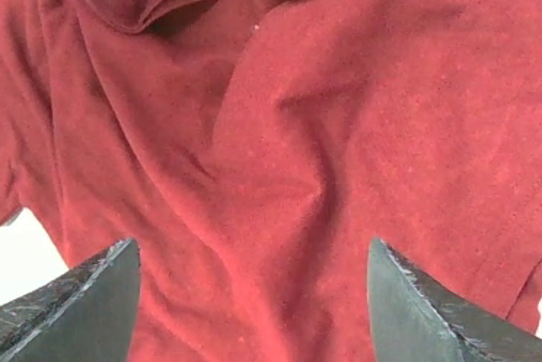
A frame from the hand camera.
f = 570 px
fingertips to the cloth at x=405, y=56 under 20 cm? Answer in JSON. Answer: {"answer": true}
